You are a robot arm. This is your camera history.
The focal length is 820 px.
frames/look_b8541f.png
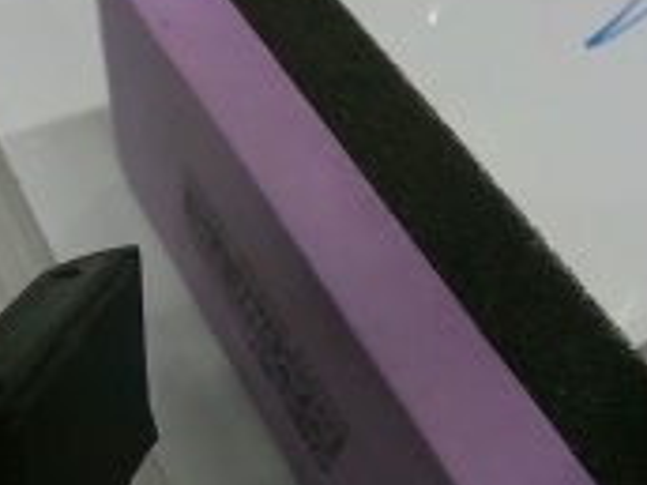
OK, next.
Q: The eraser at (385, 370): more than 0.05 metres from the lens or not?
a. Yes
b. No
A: a
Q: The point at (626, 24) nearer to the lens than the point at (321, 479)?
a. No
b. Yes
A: a
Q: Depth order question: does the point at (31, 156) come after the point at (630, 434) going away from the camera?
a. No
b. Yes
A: b
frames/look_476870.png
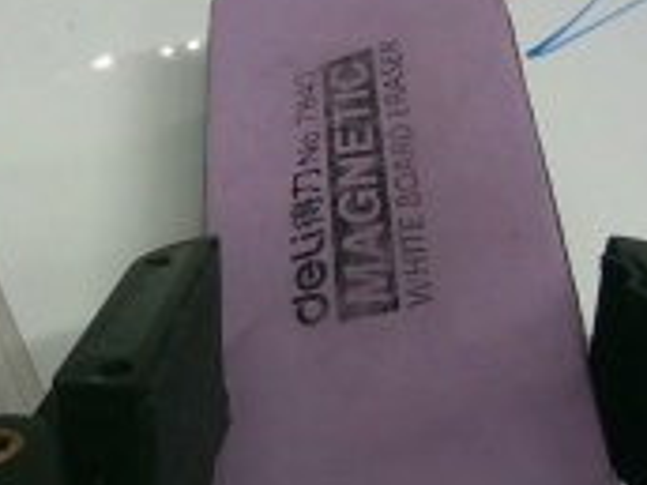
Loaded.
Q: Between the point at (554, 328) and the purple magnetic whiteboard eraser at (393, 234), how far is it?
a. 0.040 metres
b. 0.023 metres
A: b
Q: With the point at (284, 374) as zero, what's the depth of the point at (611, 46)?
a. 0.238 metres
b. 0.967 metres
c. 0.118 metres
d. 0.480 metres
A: c
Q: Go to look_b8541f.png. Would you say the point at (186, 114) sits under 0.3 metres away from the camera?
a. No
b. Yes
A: b
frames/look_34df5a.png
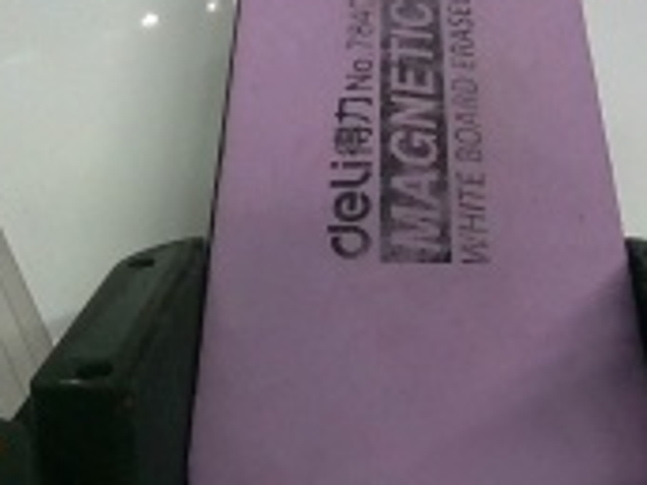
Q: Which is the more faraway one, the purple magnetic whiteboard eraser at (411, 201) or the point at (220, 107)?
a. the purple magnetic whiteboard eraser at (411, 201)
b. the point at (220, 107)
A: b
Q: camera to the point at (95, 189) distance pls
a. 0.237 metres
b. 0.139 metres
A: b
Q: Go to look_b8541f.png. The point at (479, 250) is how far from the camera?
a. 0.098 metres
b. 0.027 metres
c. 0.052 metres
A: a
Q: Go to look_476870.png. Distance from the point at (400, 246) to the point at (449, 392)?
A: 0.020 metres
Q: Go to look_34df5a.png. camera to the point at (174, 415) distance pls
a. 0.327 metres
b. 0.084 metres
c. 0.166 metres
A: b
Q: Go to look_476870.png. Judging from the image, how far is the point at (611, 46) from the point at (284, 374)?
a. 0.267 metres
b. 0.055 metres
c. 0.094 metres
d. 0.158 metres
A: d
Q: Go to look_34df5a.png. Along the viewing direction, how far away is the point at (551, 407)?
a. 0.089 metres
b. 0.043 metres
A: a
